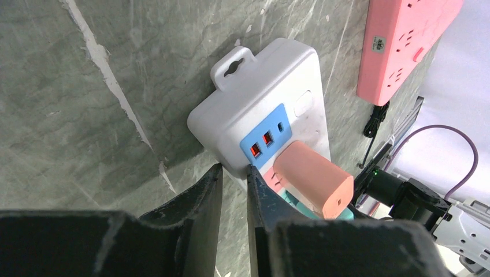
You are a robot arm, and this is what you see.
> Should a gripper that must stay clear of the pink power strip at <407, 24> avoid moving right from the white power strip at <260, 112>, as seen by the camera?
Yes
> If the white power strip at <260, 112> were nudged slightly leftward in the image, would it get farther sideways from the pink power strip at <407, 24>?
Yes
